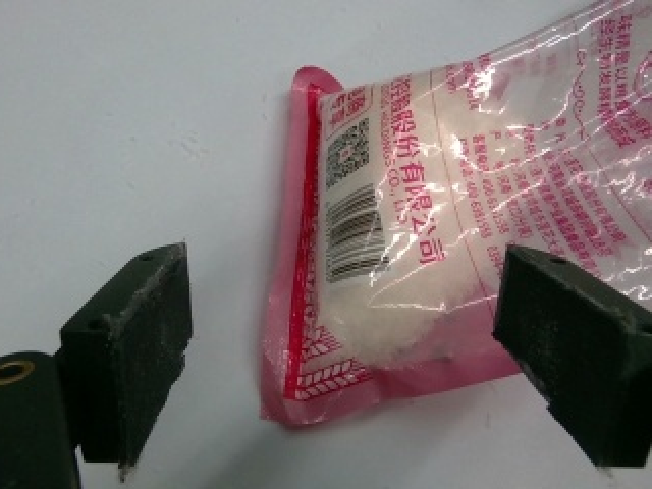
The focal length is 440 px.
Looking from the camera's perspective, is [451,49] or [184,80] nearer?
[184,80]

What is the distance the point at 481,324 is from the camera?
12.9cm

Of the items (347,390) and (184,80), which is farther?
(184,80)

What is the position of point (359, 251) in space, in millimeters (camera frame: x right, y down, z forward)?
(10, 2, 136)

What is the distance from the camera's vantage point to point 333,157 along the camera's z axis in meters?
0.161

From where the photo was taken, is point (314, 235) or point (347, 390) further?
point (314, 235)

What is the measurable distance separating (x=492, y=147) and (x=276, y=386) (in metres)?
0.102

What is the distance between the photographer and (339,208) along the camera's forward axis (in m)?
0.147

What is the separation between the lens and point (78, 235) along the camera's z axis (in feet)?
0.556

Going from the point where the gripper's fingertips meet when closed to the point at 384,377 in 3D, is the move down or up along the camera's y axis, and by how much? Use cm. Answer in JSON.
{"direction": "down", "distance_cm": 3.3}

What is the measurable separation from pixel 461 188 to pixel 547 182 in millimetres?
25

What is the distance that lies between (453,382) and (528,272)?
5.6 centimetres

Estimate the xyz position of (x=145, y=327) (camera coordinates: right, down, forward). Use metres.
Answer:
(-0.031, 0.014, 0.074)

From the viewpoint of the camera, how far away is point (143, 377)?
0.074 meters

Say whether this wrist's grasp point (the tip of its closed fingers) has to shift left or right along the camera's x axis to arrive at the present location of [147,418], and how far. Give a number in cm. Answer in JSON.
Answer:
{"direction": "left", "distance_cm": 3.6}

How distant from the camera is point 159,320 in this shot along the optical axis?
3.15 inches

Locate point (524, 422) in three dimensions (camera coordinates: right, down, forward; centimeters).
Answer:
(7.0, 6.3, 15.8)

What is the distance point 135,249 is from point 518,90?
148 mm

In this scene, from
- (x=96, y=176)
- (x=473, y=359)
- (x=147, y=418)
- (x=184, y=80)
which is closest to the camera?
(x=147, y=418)

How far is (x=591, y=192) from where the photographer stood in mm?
132

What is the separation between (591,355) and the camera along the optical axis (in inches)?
2.90

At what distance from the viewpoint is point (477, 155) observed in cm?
14.0

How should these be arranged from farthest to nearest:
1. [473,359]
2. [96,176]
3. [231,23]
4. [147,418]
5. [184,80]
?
1. [231,23]
2. [184,80]
3. [96,176]
4. [473,359]
5. [147,418]

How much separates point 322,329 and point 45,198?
5.05 inches

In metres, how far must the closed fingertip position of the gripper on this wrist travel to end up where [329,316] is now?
0.029

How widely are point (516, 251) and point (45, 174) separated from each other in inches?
7.25

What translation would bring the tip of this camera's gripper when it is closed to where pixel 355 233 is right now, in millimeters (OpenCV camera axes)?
(5, -11, 25)
